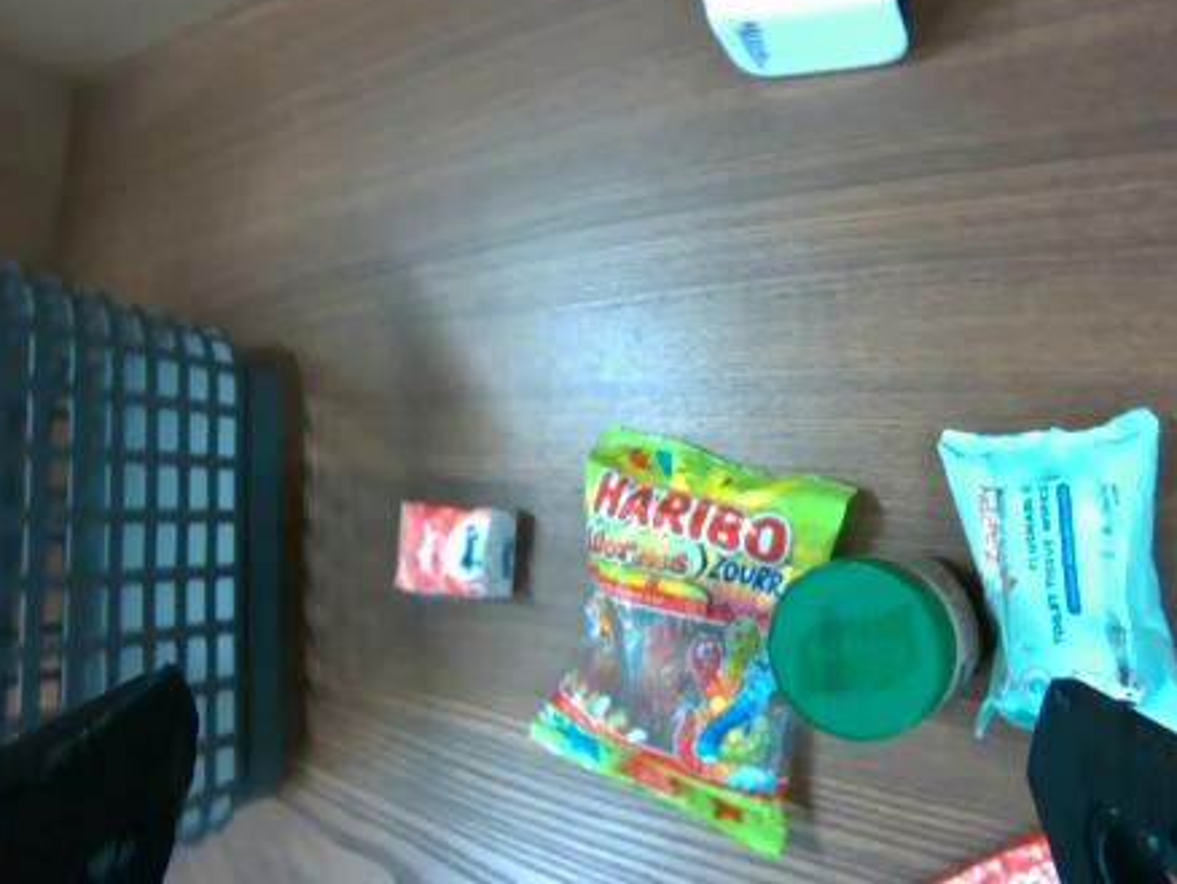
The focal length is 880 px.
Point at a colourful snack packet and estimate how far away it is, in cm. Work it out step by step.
Pixel: (665, 713)
Endpoints: (655, 797), (724, 460)
Size in pixels = √((724 − 655)² + (797 − 460)²) = 344 px
Actual size ≈ 16.7 cm
Depth = focal length × actual size ÷ size in pixels = 880 × 16.7 ÷ 344 = 42.7 cm
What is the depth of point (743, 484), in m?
0.428
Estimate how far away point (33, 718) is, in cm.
46.3
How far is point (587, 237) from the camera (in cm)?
51.7
